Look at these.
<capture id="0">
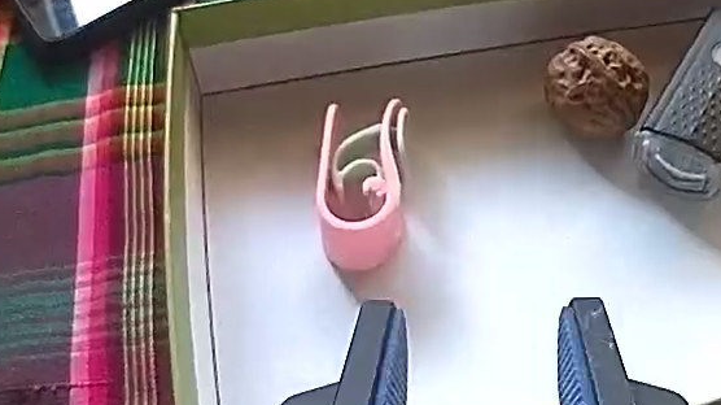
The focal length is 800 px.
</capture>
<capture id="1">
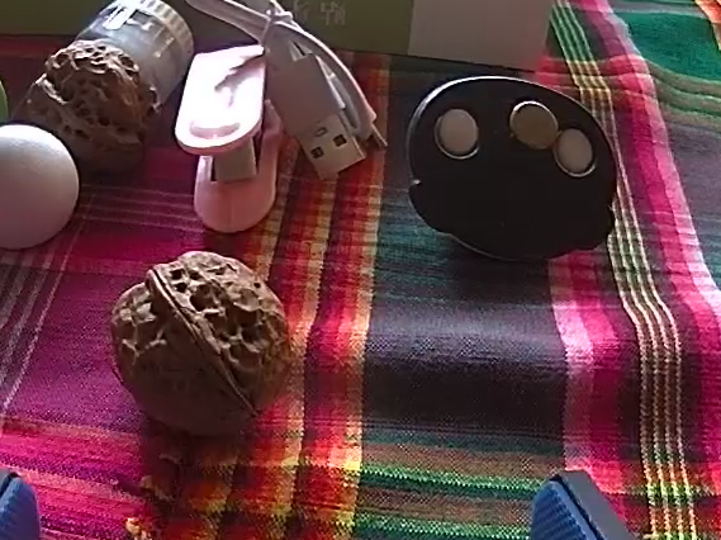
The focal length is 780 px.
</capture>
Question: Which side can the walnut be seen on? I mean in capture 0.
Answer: right

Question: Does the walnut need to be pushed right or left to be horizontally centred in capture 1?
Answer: right

